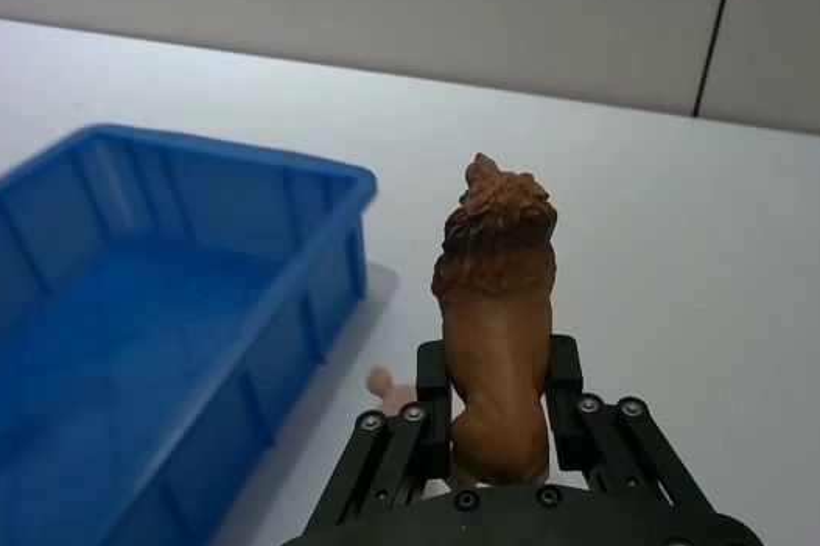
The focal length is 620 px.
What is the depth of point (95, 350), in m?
0.300
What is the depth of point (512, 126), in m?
0.497
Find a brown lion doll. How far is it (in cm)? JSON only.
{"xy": [494, 271], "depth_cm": 16.0}
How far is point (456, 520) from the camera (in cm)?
10.7
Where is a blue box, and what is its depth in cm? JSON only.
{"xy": [176, 276], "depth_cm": 34.4}
